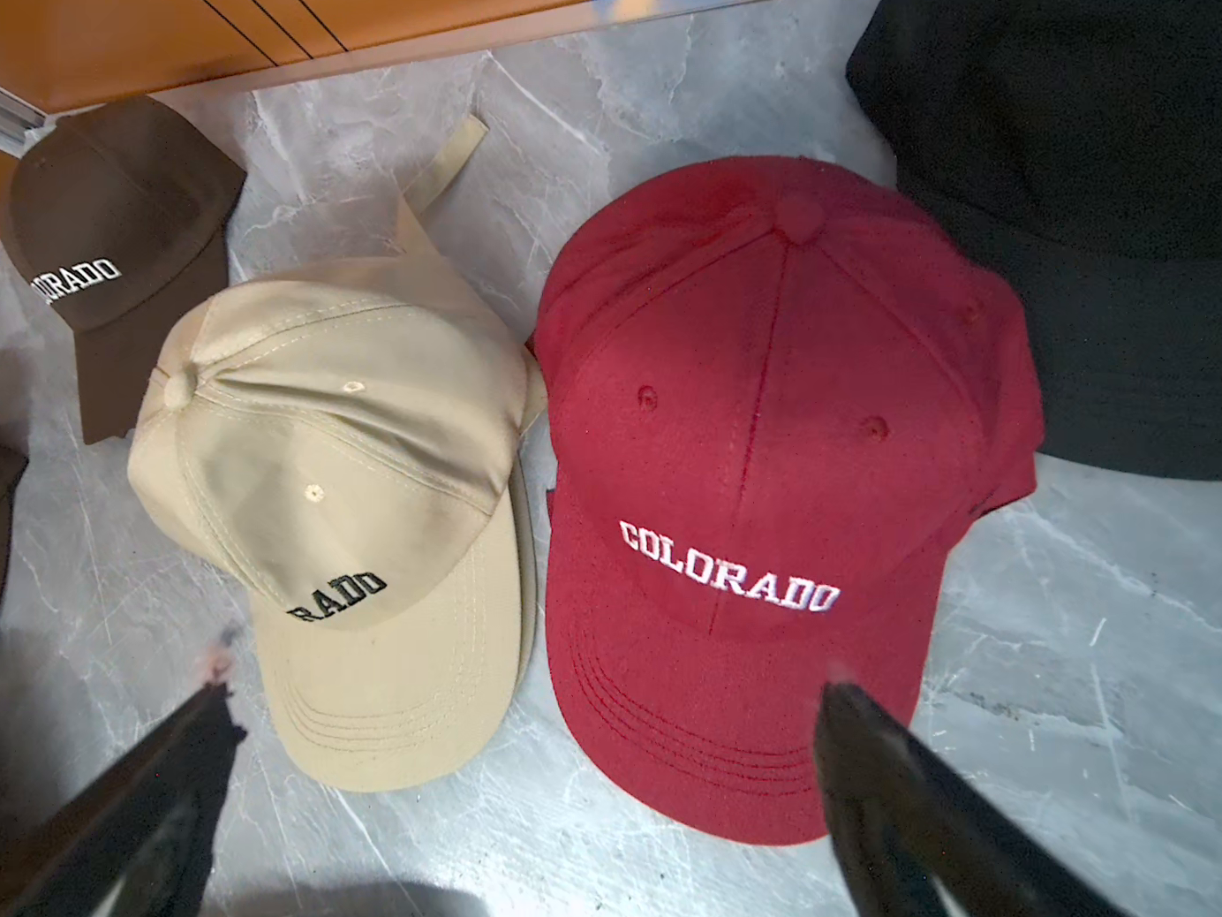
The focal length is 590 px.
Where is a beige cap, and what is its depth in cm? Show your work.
Location: (345, 390)
Endpoints: (250, 283), (504, 714)
Size in the image = sqrt((504 - 250)^2 + (714 - 283)^2) = 500 px
Actual size ≈ 22.9 cm
Distance from the camera = focal length * actual size / size in the image = 590 * 22.9 / 500 = 27.0 cm
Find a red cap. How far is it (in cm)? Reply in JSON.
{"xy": [787, 361], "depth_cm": 18.4}
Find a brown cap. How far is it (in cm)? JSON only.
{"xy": [122, 196], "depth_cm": 40.1}
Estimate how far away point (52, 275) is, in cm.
40.5
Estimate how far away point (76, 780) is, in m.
0.415
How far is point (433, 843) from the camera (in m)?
0.316
